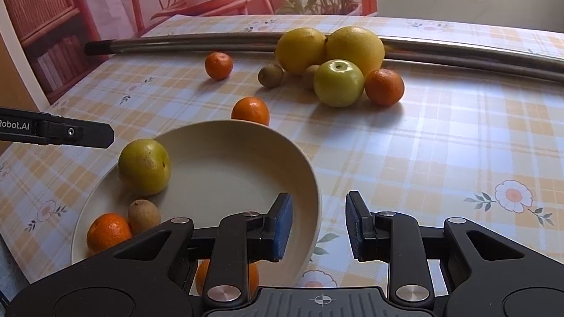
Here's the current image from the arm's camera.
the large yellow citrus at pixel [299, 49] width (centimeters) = 6
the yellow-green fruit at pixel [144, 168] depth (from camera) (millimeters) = 222
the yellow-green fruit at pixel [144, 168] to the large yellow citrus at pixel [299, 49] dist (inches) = 8
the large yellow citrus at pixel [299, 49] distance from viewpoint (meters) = 0.34
